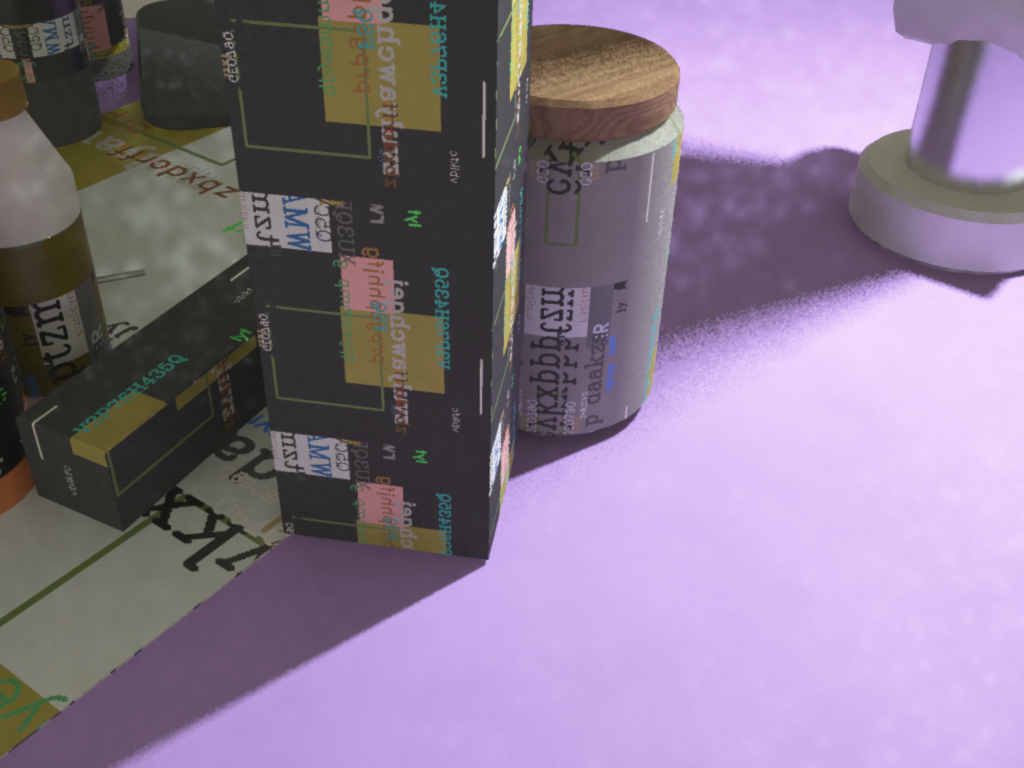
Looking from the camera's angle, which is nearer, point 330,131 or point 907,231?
point 330,131

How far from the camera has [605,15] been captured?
88.4cm

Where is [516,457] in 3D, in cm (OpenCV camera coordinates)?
(0.2, 2.9, 45.7)

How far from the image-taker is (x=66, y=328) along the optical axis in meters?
0.444

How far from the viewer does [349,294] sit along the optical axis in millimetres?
351

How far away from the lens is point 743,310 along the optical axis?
0.549 metres

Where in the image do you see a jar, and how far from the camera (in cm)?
(595, 224), 40.4 cm

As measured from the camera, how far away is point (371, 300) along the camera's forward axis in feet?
1.150

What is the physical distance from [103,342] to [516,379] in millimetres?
172

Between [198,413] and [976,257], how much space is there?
1.260ft

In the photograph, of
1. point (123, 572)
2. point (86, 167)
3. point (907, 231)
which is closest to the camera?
point (123, 572)

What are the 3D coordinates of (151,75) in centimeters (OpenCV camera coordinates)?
(-23.2, -19.9, 73.7)

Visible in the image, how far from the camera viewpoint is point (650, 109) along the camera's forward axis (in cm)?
39.1

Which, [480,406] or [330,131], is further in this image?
[480,406]

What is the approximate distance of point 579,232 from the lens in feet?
1.327

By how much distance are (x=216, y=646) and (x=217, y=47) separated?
52.2cm

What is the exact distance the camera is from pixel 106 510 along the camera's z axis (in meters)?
0.413

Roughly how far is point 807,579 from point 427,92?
219 millimetres
